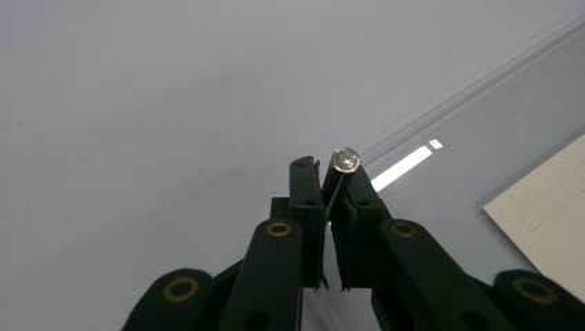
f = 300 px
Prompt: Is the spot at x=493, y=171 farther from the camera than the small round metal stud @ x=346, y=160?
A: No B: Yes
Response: B

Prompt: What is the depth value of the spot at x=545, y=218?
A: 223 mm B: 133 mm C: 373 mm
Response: B

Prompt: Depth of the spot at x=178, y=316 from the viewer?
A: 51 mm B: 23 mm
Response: A

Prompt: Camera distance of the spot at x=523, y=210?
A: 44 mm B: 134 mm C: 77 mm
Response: B

